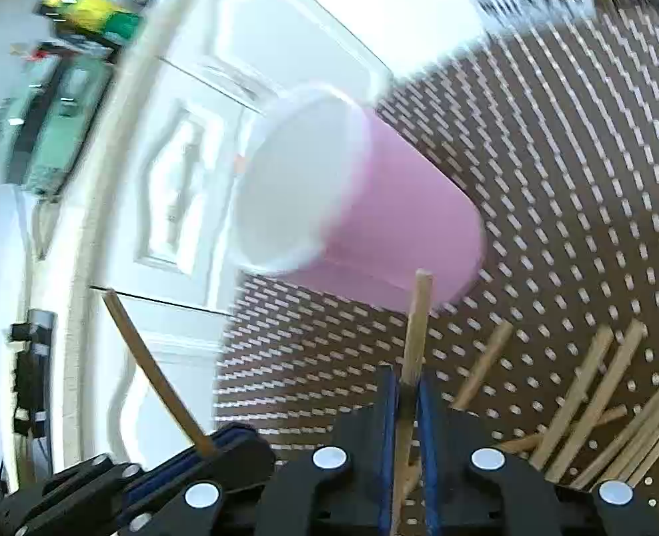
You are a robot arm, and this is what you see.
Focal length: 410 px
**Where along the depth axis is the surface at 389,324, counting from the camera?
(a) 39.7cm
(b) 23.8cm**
b

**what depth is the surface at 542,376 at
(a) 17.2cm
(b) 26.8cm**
a

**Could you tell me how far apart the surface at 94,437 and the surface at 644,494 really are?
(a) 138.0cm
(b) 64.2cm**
b

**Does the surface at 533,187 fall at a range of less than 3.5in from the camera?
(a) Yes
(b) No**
b

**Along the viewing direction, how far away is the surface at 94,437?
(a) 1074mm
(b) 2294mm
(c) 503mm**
c

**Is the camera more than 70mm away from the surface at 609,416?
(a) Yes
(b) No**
a

